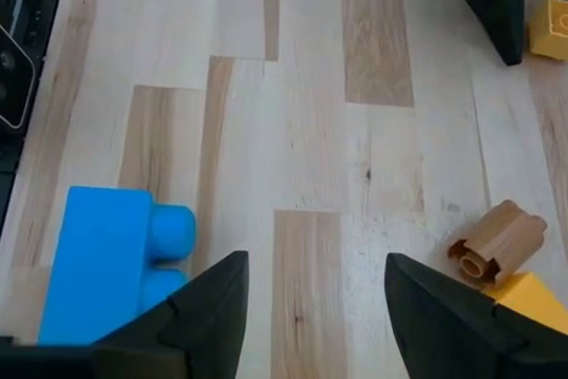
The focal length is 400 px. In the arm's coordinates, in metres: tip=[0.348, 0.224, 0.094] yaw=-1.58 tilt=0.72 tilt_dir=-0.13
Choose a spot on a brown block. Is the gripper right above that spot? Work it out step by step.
Brown block: at (493, 243)
Where the gripper would land: (281, 303)
Gap right in the image ≈ 0.107 m
Gap up in the image ≈ 0.029 m
Image right, in the arm's axes = (cos(yaw), sin(yaw)) = (cos(-1.58), sin(-1.58)) = (-0.009, -1.000)
Image up, in the arm's axes = (-sin(yaw), cos(yaw)) = (1.000, -0.009)
Move = gap right * image right + gap up * image up = 0.107 * (-0.009, -1.000) + 0.029 * (1.000, -0.009) = (0.028, -0.107) m
Goal = tip + move = (0.348, 0.224) + (0.028, -0.107) = (0.376, 0.117) m
Length of the move = sqrt(0.028^2 + (-0.107)^2) = 0.111 m
Lined up (within 0.02 m)? 0.111 >= 0.02, so no
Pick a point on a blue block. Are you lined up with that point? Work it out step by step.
Blue block: at (117, 266)
Where the gripper would land: (281, 303)
Gap right in the image ≈ -0.077 m
Gap up in the image ≈ 0.012 m
Image right, in the arm's axes = (cos(yaw), sin(yaw)) = (cos(-1.58), sin(-1.58)) = (-0.009, -1.000)
Image up, in the arm's axes = (-sin(yaw), cos(yaw)) = (1.000, -0.009)
Move = gap right * image right + gap up * image up = -0.077 * (-0.009, -1.000) + 0.012 * (1.000, -0.009) = (0.013, 0.077) m
Goal = tip + move = (0.348, 0.224) + (0.013, 0.077) = (0.361, 0.301) m
Length of the move = sqrt(0.013^2 + 0.077^2) = 0.078 m
Lined up (within 0.02 m)? 0.078 >= 0.02, so no
